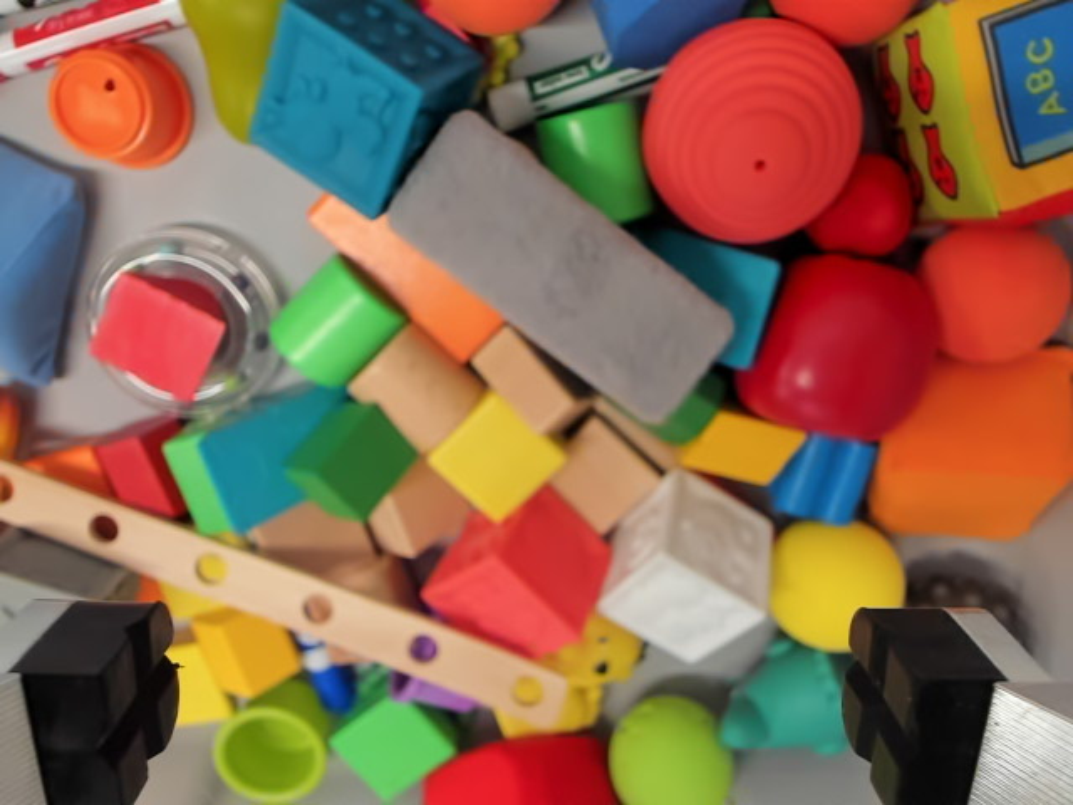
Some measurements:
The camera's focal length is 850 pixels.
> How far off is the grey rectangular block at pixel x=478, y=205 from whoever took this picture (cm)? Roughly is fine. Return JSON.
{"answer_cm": 30}
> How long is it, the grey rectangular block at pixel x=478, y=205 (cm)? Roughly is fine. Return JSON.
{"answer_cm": 13}
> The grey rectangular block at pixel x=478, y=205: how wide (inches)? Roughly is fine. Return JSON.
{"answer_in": 2}
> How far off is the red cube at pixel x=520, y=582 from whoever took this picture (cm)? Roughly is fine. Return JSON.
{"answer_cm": 35}
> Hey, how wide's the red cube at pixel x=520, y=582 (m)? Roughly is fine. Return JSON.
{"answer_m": 0.07}
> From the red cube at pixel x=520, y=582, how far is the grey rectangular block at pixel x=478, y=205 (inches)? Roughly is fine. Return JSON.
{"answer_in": 6}
